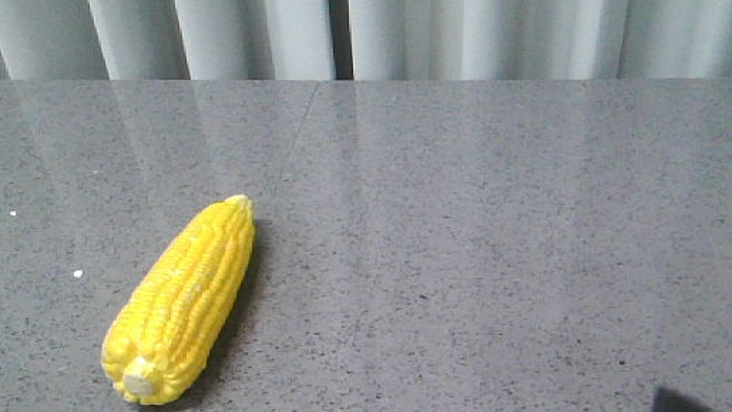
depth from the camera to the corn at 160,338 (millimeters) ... 348
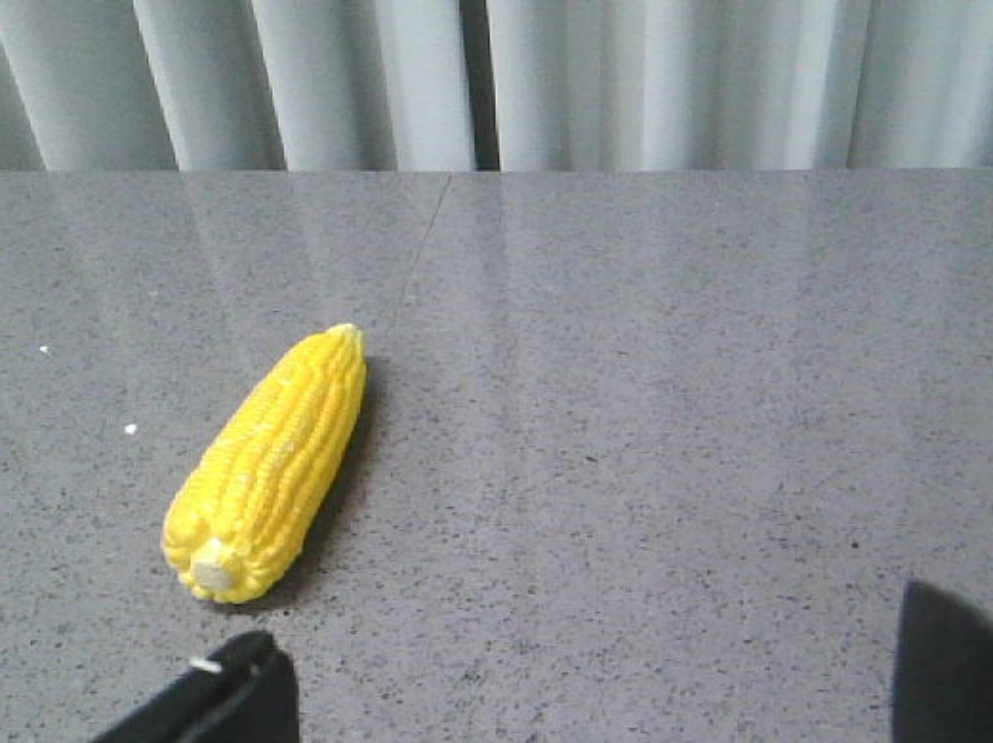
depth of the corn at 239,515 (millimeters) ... 351
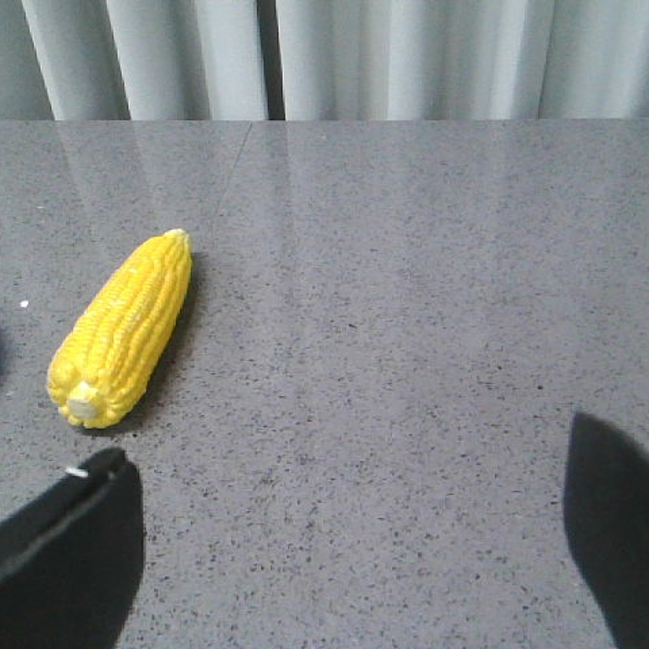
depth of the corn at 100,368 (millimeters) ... 349
